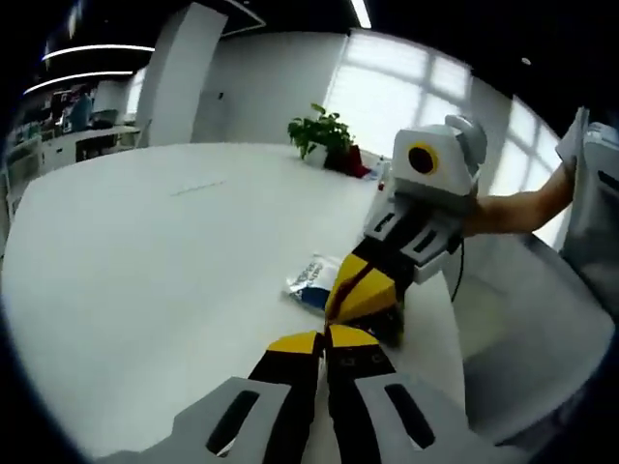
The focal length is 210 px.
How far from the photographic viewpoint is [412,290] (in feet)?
0.98

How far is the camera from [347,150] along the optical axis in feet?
3.43

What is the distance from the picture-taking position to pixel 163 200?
31.8 centimetres

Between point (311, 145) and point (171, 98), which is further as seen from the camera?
point (171, 98)

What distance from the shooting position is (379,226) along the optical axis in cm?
17.4

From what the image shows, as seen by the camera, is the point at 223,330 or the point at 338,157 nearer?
the point at 223,330

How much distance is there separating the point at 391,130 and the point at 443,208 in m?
2.52

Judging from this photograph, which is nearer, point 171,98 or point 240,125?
point 171,98

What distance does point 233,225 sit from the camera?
32.0cm

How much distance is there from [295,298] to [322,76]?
286.9cm

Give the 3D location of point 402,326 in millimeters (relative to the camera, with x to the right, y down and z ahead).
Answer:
(113, 119, 222)

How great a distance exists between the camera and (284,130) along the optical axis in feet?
8.37

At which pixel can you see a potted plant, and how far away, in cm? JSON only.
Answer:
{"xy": [324, 130], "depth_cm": 97.1}

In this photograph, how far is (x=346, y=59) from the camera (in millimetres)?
1963

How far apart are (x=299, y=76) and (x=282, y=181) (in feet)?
8.27

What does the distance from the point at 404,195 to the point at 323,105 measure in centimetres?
263.9

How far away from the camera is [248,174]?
0.60 metres

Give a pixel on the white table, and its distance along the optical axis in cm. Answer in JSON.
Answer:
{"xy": [144, 251], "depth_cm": 19.6}

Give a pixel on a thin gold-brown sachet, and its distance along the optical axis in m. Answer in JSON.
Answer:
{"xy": [353, 281], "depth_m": 0.143}

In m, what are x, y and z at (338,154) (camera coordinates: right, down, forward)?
(0.139, -0.446, 1.110)
